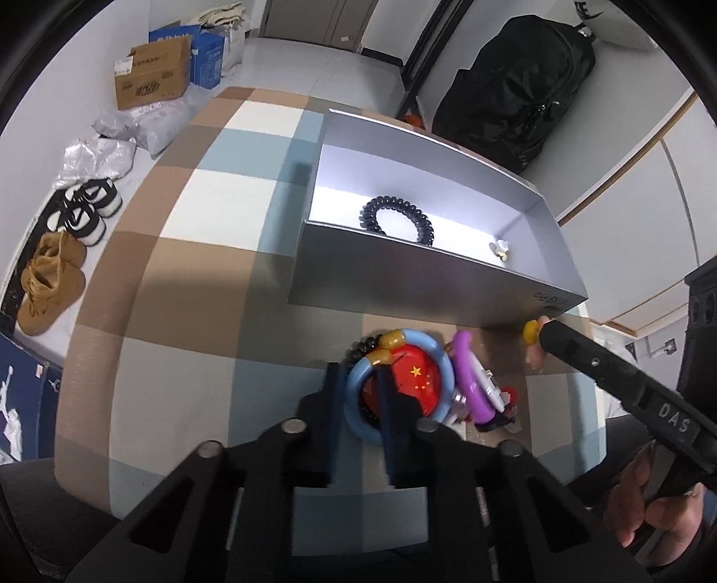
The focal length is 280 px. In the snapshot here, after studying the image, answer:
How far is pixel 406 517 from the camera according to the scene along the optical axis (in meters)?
0.11

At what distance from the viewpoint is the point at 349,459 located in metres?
0.12

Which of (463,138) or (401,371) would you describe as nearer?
(401,371)

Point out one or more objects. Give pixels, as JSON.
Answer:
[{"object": "blue ring", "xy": [399, 386]}]

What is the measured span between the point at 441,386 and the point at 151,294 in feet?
0.52

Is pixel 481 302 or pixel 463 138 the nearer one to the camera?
pixel 481 302

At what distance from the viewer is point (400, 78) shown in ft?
4.95

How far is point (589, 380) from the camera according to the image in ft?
0.66

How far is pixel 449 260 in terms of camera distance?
0.354ft

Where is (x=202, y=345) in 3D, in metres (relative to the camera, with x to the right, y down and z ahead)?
(-0.075, 0.019, 0.118)

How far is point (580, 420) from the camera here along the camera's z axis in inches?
6.94

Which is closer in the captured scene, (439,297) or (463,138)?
(439,297)

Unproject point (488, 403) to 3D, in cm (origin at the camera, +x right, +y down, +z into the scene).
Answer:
(6.1, 4.6, 11.3)

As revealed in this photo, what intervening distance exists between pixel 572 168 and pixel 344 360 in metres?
0.53

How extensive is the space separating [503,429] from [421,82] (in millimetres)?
1168

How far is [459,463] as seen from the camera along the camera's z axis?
6.1 centimetres

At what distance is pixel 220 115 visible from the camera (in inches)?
7.51

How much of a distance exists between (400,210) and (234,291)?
0.13m
